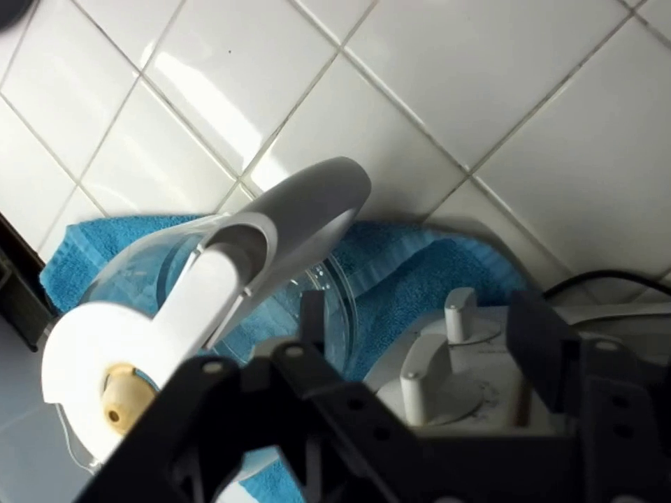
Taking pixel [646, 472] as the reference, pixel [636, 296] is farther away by 20.9 centimetres.
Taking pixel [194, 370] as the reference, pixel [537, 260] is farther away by 18.9 centimetres.
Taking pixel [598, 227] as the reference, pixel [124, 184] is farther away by 12.3 centimetres.
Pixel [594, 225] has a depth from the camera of 28.6 centimetres.
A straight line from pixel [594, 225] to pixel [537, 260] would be 3.5 centimetres long.
